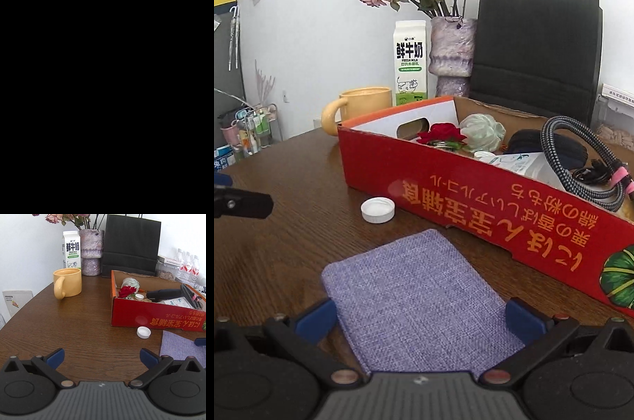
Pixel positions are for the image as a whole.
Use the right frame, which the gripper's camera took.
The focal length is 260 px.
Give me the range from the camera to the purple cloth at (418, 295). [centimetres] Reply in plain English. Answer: 16 cm.
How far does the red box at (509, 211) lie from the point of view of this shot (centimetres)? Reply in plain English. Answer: I'd say 17 cm.
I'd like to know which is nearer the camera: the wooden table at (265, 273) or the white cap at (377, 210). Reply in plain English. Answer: The wooden table, by the look of it.
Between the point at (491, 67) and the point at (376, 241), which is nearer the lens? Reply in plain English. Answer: Pretty sure it's the point at (376, 241).
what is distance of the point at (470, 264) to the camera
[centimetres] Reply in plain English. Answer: Estimated at 18 cm.
